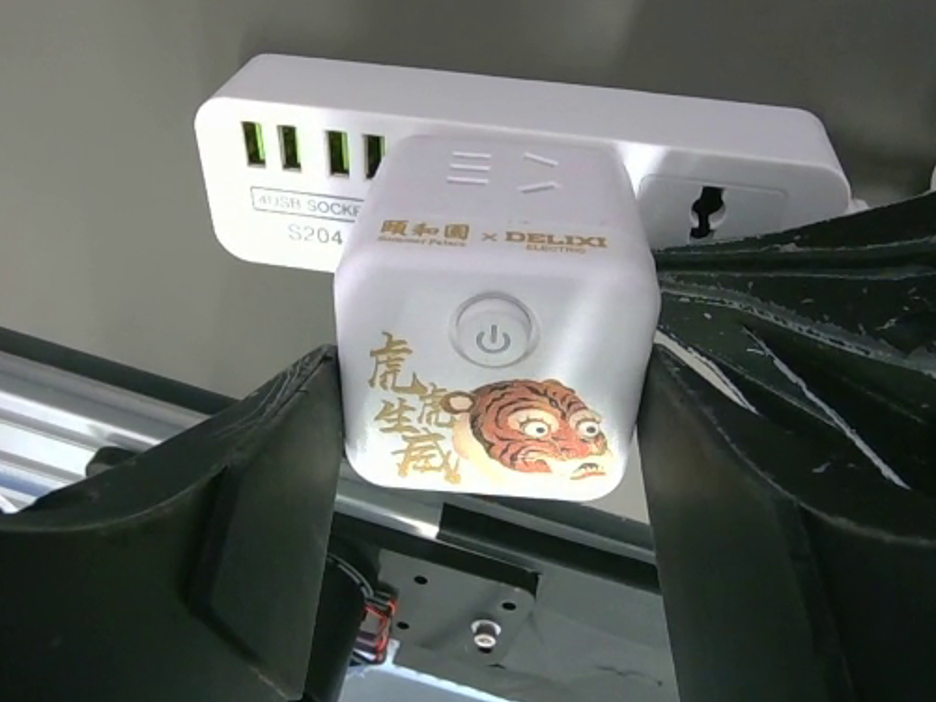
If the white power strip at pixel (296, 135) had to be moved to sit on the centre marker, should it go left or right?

Right.

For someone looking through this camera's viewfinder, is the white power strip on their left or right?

Left.

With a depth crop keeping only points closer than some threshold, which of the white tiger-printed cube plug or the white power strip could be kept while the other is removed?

The white tiger-printed cube plug.

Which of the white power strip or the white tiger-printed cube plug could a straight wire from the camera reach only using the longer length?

The white power strip.

